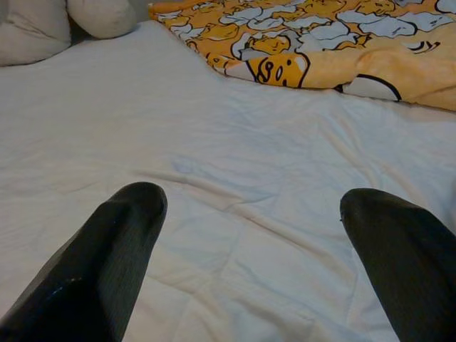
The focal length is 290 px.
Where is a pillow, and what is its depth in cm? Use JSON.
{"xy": [105, 18], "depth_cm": 88.3}
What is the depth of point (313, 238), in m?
0.30
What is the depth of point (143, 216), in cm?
8.1
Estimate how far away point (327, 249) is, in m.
0.29
